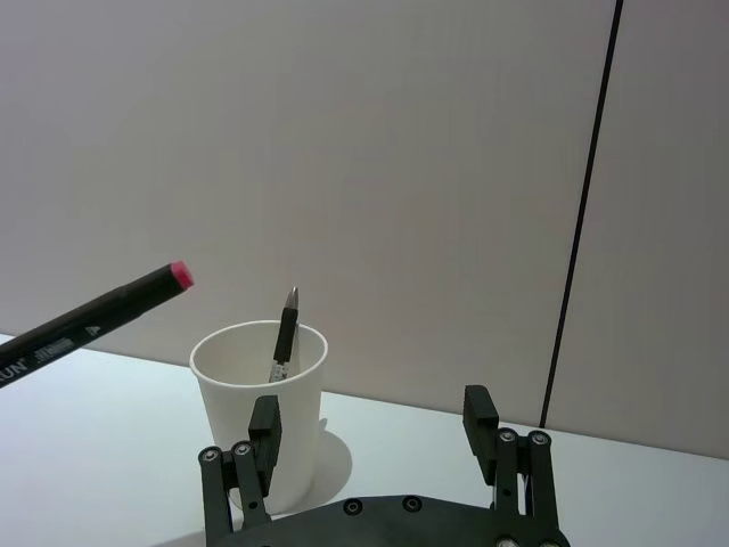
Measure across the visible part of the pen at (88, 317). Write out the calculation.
Actual span ≈ 1.6 cm
Opposite edges: (83, 306), (98, 336)
Span in pixels = √((98 − 83)² + (336 − 306)²) = 34 px
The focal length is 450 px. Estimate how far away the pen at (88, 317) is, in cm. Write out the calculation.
Depth = focal length × actual span / span in pixels = 450 × 1.6 / 34 = 21.2 cm
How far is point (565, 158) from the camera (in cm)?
32.4
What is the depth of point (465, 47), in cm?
31.8
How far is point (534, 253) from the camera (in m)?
0.352
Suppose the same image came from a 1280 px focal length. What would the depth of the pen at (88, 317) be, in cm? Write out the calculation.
Depth = focal length × actual span / span in pixels = 1280 × 1.6 / 34 = 60.2 cm
